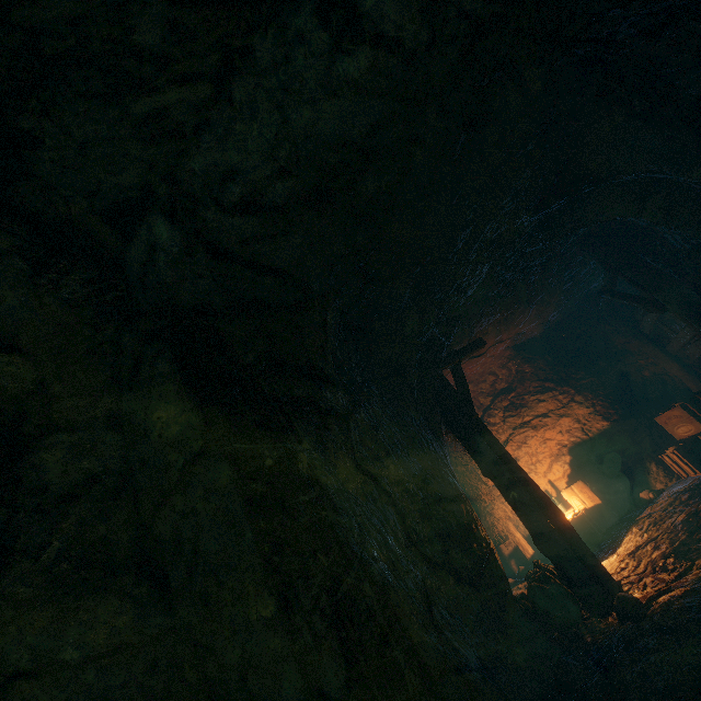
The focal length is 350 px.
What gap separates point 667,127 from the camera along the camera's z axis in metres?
4.02

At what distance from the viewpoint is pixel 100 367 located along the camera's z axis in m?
3.05

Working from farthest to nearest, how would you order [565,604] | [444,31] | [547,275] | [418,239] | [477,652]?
[547,275]
[565,604]
[418,239]
[477,652]
[444,31]

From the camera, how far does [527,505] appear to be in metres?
5.22

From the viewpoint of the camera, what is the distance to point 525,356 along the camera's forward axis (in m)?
9.80

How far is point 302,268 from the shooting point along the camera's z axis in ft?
12.3

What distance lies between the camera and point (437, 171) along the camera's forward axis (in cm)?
369

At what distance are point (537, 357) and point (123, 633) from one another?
33.6 ft

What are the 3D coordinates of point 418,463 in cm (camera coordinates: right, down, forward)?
(89, 147, 454)

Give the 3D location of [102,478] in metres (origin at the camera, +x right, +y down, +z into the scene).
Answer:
(-1.98, 1.02, 2.79)

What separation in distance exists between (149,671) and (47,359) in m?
2.34

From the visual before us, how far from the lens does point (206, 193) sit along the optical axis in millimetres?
3012

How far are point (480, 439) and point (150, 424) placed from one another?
16.1ft

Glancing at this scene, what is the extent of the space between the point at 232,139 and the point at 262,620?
344 cm

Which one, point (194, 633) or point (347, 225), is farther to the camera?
point (347, 225)

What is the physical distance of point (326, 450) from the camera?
10.6 ft

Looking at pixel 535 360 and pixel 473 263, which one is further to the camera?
pixel 535 360

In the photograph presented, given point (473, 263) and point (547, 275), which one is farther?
point (547, 275)

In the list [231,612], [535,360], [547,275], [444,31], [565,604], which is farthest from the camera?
[535,360]

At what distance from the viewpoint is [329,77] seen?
8.98 ft

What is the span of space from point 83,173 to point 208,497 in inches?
107

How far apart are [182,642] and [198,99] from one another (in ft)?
12.7

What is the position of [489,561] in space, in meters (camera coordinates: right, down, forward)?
(1.74, 2.65, 4.40)
